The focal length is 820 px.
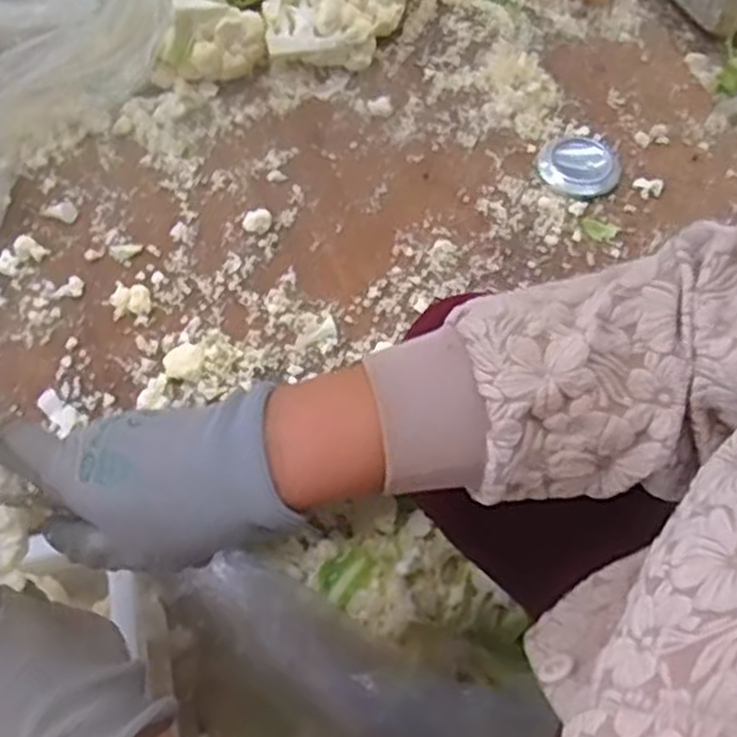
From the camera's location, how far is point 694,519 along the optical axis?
0.874 ft

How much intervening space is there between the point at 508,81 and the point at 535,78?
22 mm

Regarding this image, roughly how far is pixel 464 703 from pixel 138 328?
351 millimetres

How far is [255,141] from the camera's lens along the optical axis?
0.651 m

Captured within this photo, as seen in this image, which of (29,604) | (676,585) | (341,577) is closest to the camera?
(676,585)

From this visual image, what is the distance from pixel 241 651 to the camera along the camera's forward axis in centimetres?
55.2

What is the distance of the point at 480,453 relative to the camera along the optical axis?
0.334 metres

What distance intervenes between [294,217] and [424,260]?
105mm

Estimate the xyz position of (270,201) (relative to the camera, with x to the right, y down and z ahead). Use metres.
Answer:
(-0.075, -0.129, 0.626)

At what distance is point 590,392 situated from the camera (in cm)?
33.0

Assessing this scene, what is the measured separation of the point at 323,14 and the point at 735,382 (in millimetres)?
475

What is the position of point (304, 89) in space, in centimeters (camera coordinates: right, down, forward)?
(-5.3, -23.2, 67.2)

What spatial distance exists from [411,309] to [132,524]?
299 mm

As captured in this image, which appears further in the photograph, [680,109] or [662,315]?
[680,109]

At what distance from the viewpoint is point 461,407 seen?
0.340 meters

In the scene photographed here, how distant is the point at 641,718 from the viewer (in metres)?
0.234

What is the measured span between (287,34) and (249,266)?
7.88 inches

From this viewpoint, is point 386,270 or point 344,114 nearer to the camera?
point 386,270

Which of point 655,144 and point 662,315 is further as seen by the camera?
point 655,144

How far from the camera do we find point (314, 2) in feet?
2.151

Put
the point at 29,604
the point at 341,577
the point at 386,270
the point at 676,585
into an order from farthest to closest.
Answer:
the point at 341,577 → the point at 386,270 → the point at 29,604 → the point at 676,585

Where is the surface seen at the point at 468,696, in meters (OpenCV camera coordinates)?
(0.071, 0.234, 0.601)

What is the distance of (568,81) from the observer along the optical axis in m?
0.672
